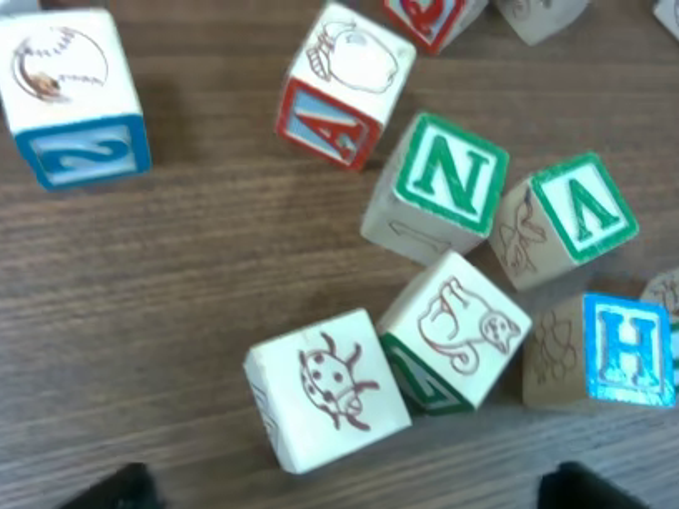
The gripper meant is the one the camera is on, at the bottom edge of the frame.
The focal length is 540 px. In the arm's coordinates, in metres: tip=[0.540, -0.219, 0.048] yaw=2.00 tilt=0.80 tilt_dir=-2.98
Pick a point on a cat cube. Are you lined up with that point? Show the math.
Cat cube: pixel (461, 325)
Where the gripper would land if lowered straight down: (299, 483)
Offset right in the picture ≈ 0.034 m
Offset up in the picture ≈ 0.039 m
Picture right, in the arm's axes = (cos(yaw), sin(yaw)) = (cos(2.00), sin(2.00)) = (-0.416, 0.909)
Picture up, in the arm's axes = (-sin(yaw), cos(yaw)) = (-0.909, -0.416)
Move = offset right × picture right + offset up × picture up = 0.034 × (-0.416, 0.909) + 0.039 × (-0.909, -0.416) = (-0.050, 0.015) m
New position = tip + move = (0.540, -0.219) + (-0.050, 0.015) = (0.490, -0.204) m
Length of the move = √((-0.050)² + 0.015²) = 0.052 m
Lined up (within 0.02 m)? 0.052 ≥ 0.02, so no
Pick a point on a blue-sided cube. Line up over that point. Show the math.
Blue-sided cube: pixel (74, 95)
Where the gripper would land if lowered straight down: (299, 483)
Offset right in the picture ≈ -0.063 m
Offset up in the picture ≈ 0.086 m
Picture right, in the arm's axes = (cos(yaw), sin(yaw)) = (cos(2.00), sin(2.00)) = (-0.416, 0.909)
Picture up, in the arm's axes = (-sin(yaw), cos(yaw)) = (-0.909, -0.416)
Move = offset right × picture right + offset up × picture up = -0.063 × (-0.416, 0.909) + 0.086 × (-0.909, -0.416) = (-0.052, -0.093) m
New position = tip + move = (0.540, -0.219) + (-0.052, -0.093) = (0.488, -0.312) m
Length of the move = √((-0.052)² + (-0.093)²) = 0.107 m
Lined up to begin with (within 0.02 m)? 0.107 ≥ 0.02, so no
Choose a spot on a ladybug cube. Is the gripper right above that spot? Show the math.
Ladybug cube: pixel (328, 391)
Where the gripper would land if lowered straight down: (299, 483)
Offset right in the picture ≈ 0.001 m
Offset up in the picture ≈ 0.021 m
Picture right, in the arm's axes = (cos(yaw), sin(yaw)) = (cos(2.00), sin(2.00)) = (-0.416, 0.909)
Picture up, in the arm's axes = (-sin(yaw), cos(yaw)) = (-0.909, -0.416)
Move = offset right × picture right + offset up × picture up = 0.001 × (-0.416, 0.909) + 0.021 × (-0.909, -0.416) = (-0.020, -0.008) m
New position = tip + move = (0.540, -0.219) + (-0.020, -0.008) = (0.520, -0.227) m
Length of the move = √((-0.020)² + (-0.008)²) = 0.022 m
Lined up (within 0.02 m)? 0.022 ≥ 0.02, so no
